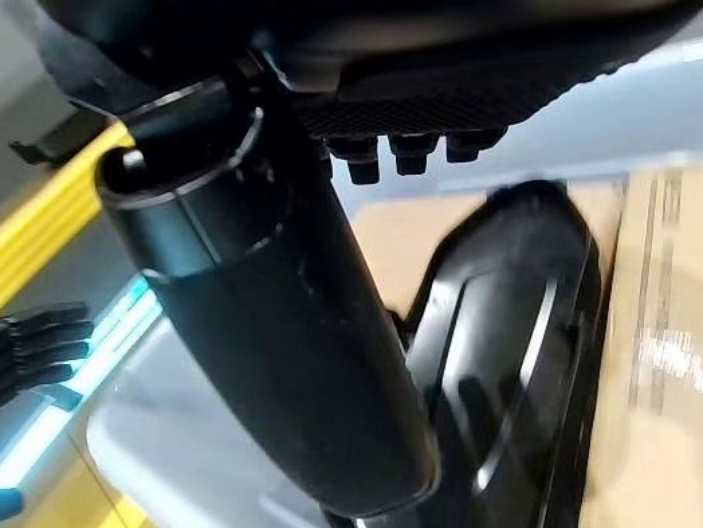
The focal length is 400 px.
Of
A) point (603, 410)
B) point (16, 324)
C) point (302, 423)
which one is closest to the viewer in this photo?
point (302, 423)

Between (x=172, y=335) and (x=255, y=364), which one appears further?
(x=172, y=335)

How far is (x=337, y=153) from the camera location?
0.373 feet

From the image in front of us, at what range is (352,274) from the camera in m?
0.069

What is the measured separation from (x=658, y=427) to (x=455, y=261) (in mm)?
194

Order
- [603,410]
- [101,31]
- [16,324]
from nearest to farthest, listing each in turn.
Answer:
[101,31] < [603,410] < [16,324]

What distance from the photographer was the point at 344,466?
0.266ft

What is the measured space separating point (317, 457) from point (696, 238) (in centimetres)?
25.7

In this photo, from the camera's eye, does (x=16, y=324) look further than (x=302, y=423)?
Yes

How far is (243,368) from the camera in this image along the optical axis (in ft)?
0.221

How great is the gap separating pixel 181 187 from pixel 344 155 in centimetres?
6.7

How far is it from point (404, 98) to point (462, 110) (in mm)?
11

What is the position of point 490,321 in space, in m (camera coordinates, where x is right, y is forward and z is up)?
(0.103, 0.293, -0.043)

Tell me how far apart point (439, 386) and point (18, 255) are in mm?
539

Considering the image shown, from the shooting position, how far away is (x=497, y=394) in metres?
0.260

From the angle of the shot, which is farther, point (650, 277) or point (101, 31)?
point (650, 277)

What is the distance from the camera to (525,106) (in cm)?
6.8

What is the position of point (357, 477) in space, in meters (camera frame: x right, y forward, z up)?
(0.001, 0.083, -0.045)

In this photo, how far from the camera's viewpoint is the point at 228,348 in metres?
0.065

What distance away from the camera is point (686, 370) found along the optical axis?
0.184 m

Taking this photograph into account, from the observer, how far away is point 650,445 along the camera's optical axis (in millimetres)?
173

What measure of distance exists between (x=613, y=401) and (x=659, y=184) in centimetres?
15.5

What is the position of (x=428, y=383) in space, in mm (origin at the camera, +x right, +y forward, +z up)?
(57, 291, -88)
